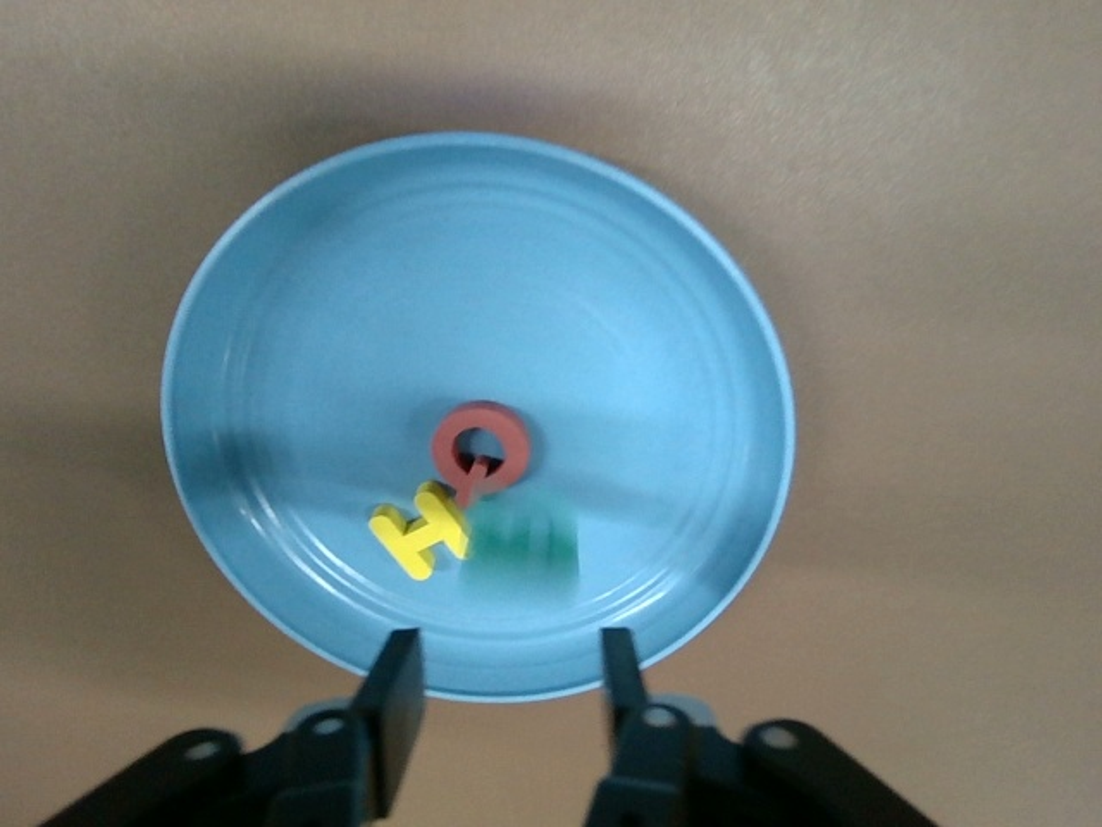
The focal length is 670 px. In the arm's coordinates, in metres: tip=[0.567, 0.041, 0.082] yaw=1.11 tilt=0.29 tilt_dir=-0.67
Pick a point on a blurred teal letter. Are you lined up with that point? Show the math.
Blurred teal letter: at (524, 545)
Where the gripper would land: (534, 500)
Gap right in the image ≈ -0.004 m
Gap up in the image ≈ -0.019 m
Image right, in the arm's axes = (cos(yaw), sin(yaw)) = (cos(1.11), sin(1.11)) = (0.445, 0.896)
Image up, in the arm's axes = (-sin(yaw), cos(yaw)) = (-0.896, 0.445)
Move = gap right × image right + gap up × image up = -0.004 × (0.445, 0.896) + (-0.019) × (-0.896, 0.445) = (0.015, -0.012) m
New position = tip + move = (0.567, 0.041) + (0.015, -0.012) = (0.582, 0.029) m
Distance to move = √(0.015² + (-0.012)²) = 0.019 m
Lined up (within 0.02 m)? 0.019 < 0.02, so yes
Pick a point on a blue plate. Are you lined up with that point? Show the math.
Blue plate: at (346, 312)
Where the gripper would land: (534, 500)
Gap right in the image ≈ -0.057 m
Gap up in the image ≈ 0.069 m
Image right, in the arm's axes = (cos(yaw), sin(yaw)) = (cos(1.11), sin(1.11)) = (0.445, 0.896)
Image up, in the arm's axes = (-sin(yaw), cos(yaw)) = (-0.896, 0.445)
Move = gap right × image right + gap up × image up = -0.057 × (0.445, 0.896) + 0.069 × (-0.896, 0.445) = (-0.087, -0.020) m
New position = tip + move = (0.567, 0.041) + (-0.087, -0.020) = (0.480, 0.021) m
Distance to move = √((-0.087)² + (-0.020)²) = 0.089 m
Lined up (within 0.02 m)? 0.089 ≥ 0.02, so no
